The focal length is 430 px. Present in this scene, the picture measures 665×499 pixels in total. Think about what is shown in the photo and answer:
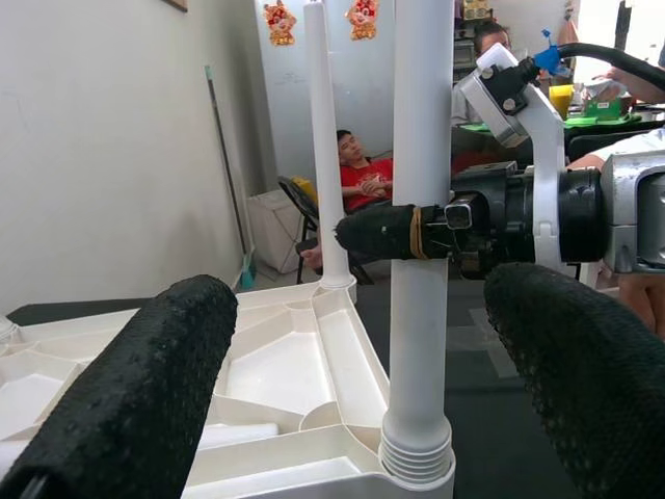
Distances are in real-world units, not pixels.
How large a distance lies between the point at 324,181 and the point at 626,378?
0.512m

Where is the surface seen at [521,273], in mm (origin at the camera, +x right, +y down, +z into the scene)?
(39, 5, 90)

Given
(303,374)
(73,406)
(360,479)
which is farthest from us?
(303,374)

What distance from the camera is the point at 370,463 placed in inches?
12.01

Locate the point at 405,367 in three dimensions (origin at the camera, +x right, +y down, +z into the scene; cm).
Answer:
(4.3, 7.4, 26.4)

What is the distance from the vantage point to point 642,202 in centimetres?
18.1

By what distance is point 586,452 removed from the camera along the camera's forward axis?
2.63 inches

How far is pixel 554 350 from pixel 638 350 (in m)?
0.014

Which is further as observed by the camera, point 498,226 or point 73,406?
point 498,226

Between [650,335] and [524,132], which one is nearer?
[650,335]

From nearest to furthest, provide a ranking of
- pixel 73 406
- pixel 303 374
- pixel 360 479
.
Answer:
pixel 73 406 → pixel 360 479 → pixel 303 374

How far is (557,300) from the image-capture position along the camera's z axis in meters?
0.077

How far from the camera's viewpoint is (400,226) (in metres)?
0.222

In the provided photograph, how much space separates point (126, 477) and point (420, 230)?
0.587 ft

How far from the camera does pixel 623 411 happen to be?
6.1 cm

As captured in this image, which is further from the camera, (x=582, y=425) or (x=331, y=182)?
(x=331, y=182)

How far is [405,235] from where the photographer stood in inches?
8.73

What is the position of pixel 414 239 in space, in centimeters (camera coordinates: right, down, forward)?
(4.0, -0.5, 22.0)

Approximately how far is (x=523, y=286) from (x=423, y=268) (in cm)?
14.9

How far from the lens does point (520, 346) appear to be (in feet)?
0.283

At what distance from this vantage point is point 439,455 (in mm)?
282

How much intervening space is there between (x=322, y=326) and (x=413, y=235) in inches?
12.17
